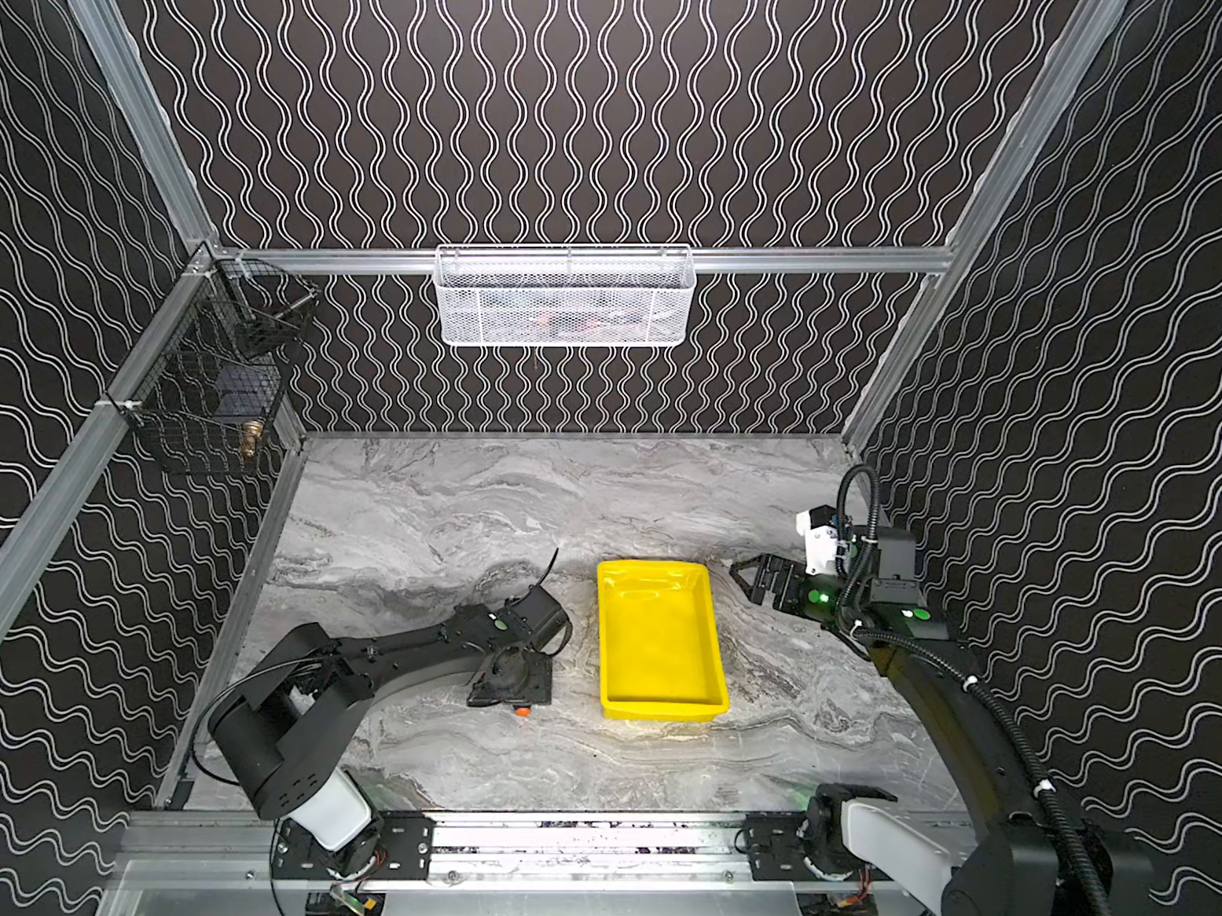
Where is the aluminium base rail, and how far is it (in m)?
(515, 862), 0.751 m
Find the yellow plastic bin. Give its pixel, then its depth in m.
(663, 655), 0.905 m
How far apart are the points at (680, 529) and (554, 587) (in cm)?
26.8
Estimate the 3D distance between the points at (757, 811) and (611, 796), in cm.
19.6
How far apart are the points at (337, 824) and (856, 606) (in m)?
0.594
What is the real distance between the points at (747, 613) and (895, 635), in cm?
41.3
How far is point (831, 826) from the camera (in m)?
0.673
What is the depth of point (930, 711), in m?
0.522
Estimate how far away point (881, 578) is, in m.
0.630
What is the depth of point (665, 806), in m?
0.795
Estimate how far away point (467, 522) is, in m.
1.091
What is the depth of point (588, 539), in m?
1.069
